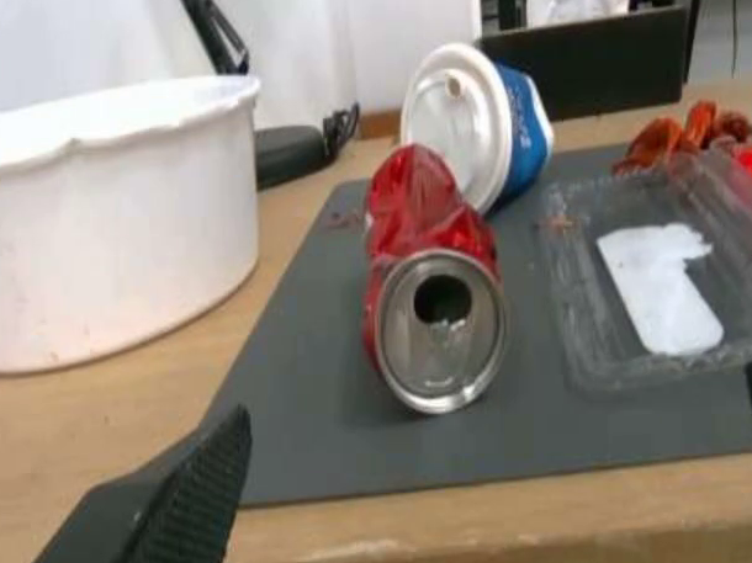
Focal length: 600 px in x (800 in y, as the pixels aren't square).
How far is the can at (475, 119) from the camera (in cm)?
42.4
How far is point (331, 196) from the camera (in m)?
0.548
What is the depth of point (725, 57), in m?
2.565
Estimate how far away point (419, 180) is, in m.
0.307
